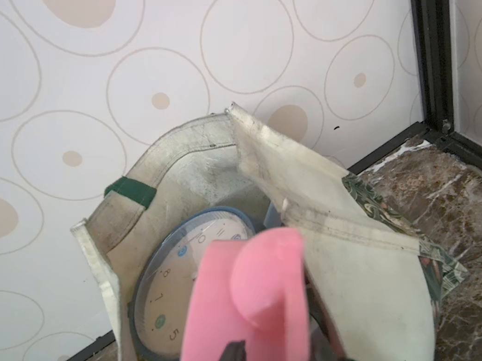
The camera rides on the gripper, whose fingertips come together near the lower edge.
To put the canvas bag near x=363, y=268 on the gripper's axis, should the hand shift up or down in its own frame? down
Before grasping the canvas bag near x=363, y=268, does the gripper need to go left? nope
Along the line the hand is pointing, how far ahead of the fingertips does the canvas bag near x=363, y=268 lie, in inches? 3.6
